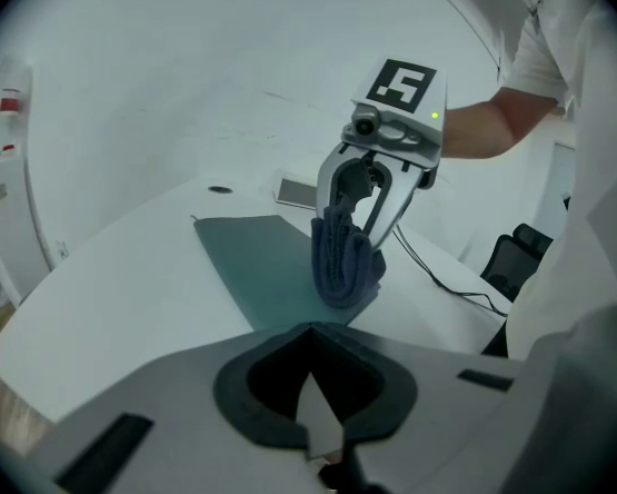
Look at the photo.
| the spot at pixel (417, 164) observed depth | 0.13 m. |
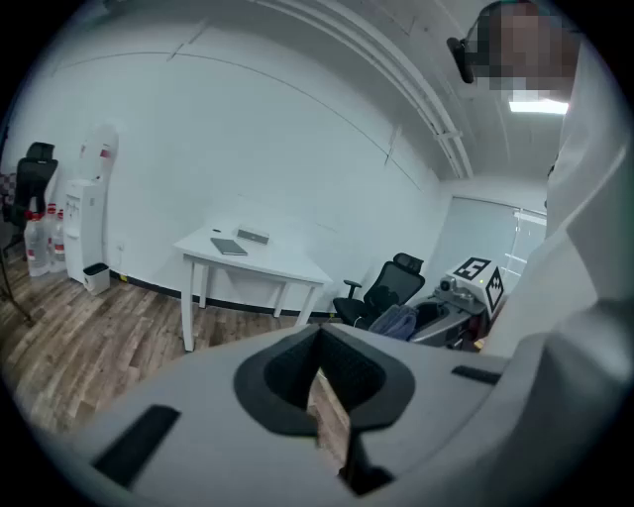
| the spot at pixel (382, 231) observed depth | 1.75 m. |
